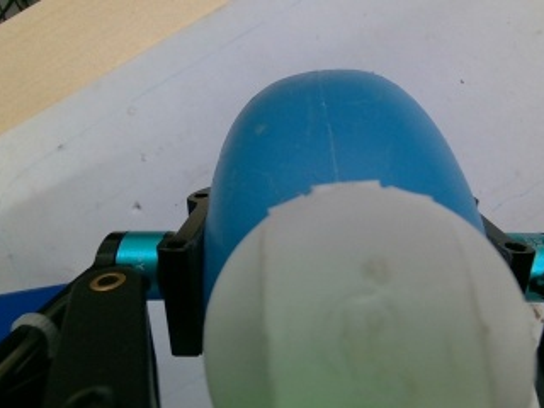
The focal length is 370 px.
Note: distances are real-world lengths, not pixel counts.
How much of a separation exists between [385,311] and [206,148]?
20.1cm

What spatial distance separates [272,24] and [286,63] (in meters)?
0.030

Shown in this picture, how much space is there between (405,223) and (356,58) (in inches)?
7.83

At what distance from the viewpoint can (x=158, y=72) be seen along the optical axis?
0.830 ft

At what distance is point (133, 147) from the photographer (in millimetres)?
250

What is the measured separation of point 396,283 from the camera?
0.200ft

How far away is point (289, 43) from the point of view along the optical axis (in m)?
0.244

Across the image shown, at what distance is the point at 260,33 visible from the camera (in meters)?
0.247

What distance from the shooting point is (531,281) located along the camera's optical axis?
92 mm

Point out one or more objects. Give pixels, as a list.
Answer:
- bottle (344, 179)

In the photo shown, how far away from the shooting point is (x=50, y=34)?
281 millimetres

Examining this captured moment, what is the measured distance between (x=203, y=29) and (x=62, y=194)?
0.479 ft

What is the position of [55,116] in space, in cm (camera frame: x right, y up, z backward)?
(-14.8, 6.0, -25.9)

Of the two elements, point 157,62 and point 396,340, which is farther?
point 157,62

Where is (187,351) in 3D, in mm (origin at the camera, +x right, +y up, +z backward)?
(-22, -39, -98)

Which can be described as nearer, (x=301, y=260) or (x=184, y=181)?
(x=301, y=260)

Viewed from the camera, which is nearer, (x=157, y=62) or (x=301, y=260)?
(x=301, y=260)

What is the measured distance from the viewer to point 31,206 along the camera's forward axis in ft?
0.836
